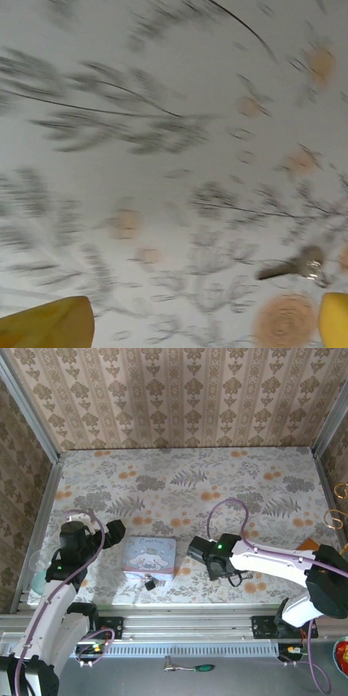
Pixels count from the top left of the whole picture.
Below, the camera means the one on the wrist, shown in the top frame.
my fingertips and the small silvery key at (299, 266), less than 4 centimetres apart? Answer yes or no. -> No.
